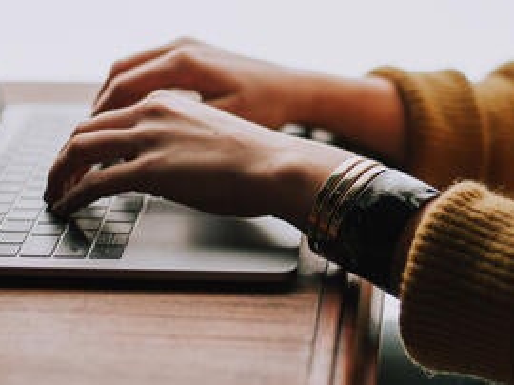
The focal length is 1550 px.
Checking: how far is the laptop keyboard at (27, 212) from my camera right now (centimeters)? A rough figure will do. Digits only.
87
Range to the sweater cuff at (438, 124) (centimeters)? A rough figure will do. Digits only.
101
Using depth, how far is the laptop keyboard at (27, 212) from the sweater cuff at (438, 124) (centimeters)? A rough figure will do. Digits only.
28
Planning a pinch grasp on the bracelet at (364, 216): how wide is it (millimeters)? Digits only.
56
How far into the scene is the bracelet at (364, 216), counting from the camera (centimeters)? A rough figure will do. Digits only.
80
